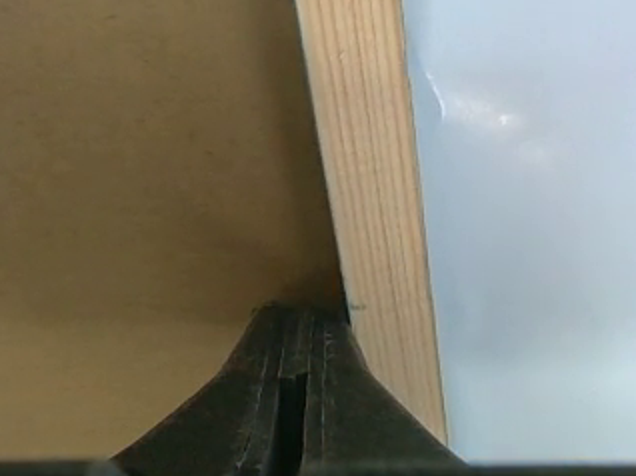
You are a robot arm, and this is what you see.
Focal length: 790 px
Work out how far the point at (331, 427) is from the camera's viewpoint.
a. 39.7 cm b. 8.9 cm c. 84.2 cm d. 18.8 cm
b. 8.9 cm
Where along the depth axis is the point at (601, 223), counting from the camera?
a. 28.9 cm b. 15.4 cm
b. 15.4 cm
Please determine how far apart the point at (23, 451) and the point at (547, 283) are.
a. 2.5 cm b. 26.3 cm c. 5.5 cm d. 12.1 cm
d. 12.1 cm
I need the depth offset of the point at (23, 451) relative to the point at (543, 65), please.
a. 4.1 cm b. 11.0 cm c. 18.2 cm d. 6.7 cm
a. 4.1 cm
